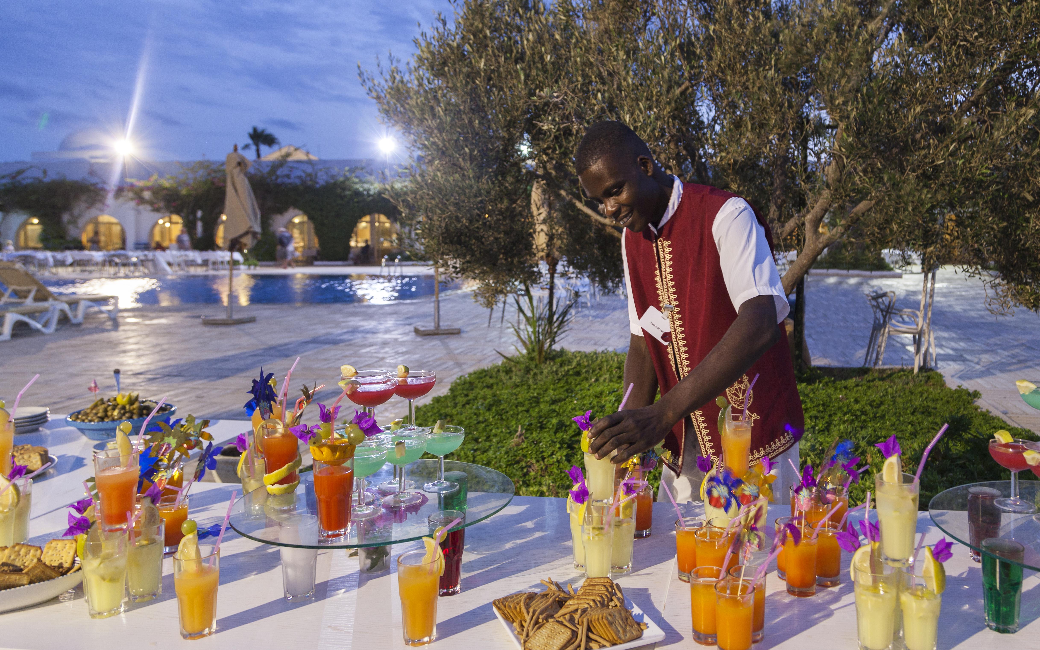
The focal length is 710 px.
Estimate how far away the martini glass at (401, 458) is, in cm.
187.0
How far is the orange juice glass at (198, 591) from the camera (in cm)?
139.0
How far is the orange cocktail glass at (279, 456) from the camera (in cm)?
183.5
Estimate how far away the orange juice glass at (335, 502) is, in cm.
159.2
